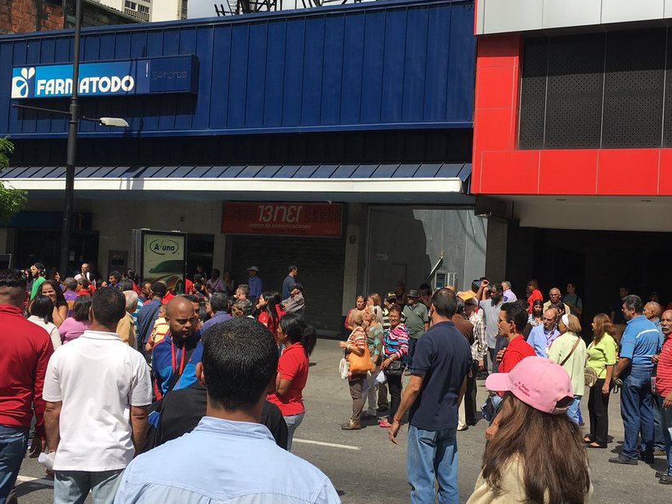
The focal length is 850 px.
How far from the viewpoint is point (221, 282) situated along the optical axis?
835 inches

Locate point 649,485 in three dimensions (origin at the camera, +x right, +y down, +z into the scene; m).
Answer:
(3.35, 2.49, 8.89)

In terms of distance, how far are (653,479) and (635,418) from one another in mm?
950

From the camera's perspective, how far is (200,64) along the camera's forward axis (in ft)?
75.3

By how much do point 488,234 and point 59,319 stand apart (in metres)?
11.5

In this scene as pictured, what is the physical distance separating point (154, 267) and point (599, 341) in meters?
9.80

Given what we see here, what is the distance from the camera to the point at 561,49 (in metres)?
17.9

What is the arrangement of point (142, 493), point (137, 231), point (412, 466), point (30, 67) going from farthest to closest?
point (30, 67) → point (137, 231) → point (412, 466) → point (142, 493)

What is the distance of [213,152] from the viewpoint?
76.3 ft

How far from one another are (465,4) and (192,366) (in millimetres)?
15365

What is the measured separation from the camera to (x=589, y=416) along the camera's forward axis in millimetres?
12339

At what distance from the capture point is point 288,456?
2.40m

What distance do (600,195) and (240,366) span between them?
1617 cm

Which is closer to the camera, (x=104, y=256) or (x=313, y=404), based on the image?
(x=313, y=404)

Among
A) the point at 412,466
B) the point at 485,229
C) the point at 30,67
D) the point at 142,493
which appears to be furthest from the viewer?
the point at 30,67

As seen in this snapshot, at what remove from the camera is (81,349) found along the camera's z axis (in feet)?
17.1

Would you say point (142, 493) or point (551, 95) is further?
point (551, 95)

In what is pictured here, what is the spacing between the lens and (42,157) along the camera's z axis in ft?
84.8

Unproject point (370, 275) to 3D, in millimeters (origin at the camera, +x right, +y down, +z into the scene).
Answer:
(922, 616, 22504)

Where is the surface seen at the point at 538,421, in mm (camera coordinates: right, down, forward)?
(752, 630, 3126)

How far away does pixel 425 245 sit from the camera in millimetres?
24389

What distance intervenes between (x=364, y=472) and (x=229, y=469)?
692 centimetres

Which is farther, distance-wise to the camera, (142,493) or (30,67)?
(30,67)
